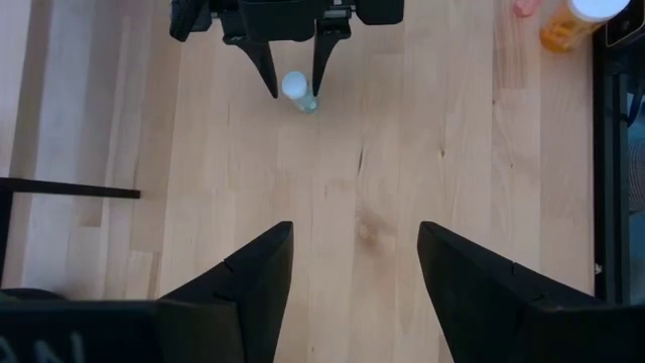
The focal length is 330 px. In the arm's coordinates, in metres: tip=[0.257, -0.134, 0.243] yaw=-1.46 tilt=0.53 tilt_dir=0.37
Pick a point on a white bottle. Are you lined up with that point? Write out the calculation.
White bottle: pixel (296, 90)
Where the gripper would land: (370, 237)
Error right in the picture ≈ -0.067 m
Error up in the picture ≈ 0.144 m
Picture right, in the arm's axes = (cos(yaw), sin(yaw)) = (cos(-1.46), sin(-1.46)) = (0.111, -0.994)
Picture up, in the arm's axes = (-sin(yaw), cos(yaw)) = (0.994, 0.111)
Move = error right * picture right + error up * picture up = -0.067 * (0.111, -0.994) + 0.144 * (0.994, 0.111) = (0.136, 0.083) m
Target = tip + move = (0.257, -0.134) + (0.136, 0.083) = (0.393, -0.051) m
Distance to move = sqrt(0.136^2 + 0.083^2) = 0.159 m
Lined up (within 0.02 m)? 0.159 >= 0.02, so no
